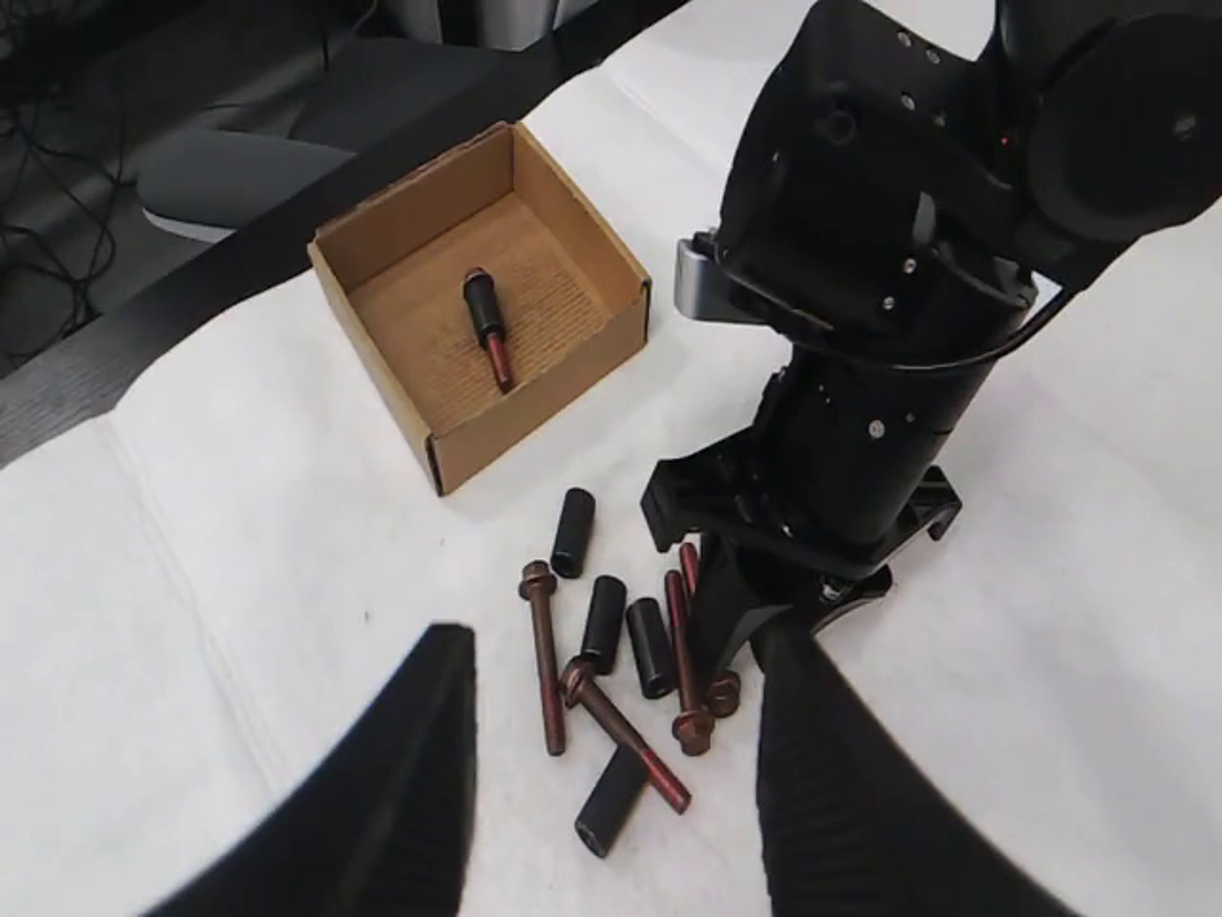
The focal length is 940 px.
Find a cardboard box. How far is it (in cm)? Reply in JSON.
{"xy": [493, 209], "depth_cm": 56.9}
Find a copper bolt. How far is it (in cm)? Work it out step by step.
Pixel: (579, 686)
Edge pixels: (565, 667), (678, 812)
Span in pixels = sqrt((678 - 565)**2 + (812 - 667)**2) = 184 px
Actual span ~ 6.9 cm
Distance from the camera = focal length * actual span / span in pixels = 940 * 6.9 / 184 = 35.2 cm
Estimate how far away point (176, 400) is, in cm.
49.3
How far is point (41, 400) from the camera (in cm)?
49.8
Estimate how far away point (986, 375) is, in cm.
27.4
